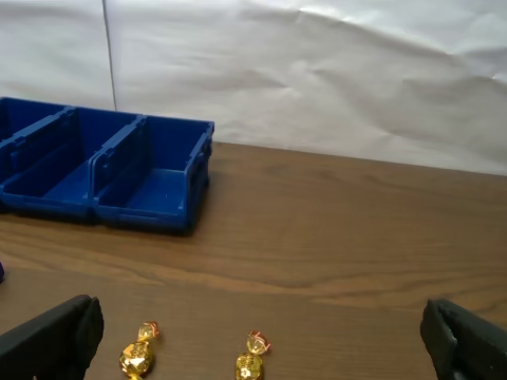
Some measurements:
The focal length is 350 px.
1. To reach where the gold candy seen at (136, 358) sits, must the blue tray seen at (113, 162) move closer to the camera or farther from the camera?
closer
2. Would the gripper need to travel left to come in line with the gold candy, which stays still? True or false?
true
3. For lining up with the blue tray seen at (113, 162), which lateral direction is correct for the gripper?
left
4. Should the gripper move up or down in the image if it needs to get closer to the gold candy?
down
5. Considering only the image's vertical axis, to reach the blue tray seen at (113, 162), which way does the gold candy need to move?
up
